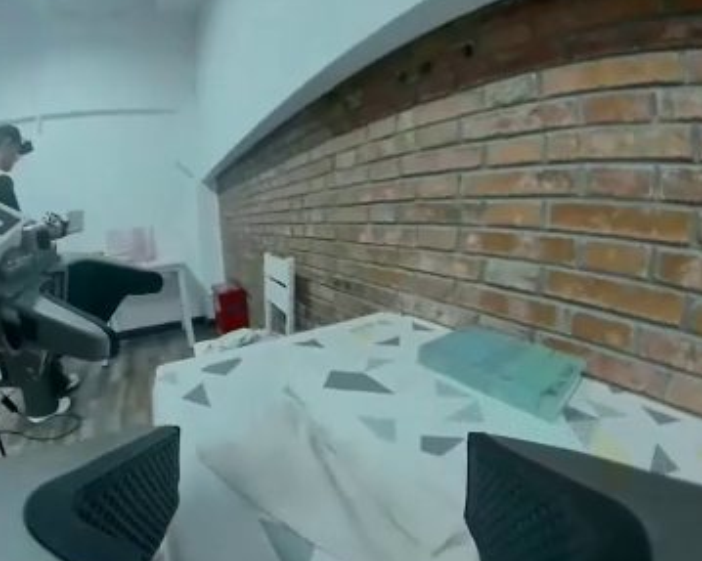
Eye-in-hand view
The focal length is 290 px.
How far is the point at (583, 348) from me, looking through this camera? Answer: The point at (583, 348) lies at roughly 17.0 in from the camera.
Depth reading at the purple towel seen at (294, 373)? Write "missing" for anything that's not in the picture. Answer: missing
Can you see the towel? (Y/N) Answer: Y
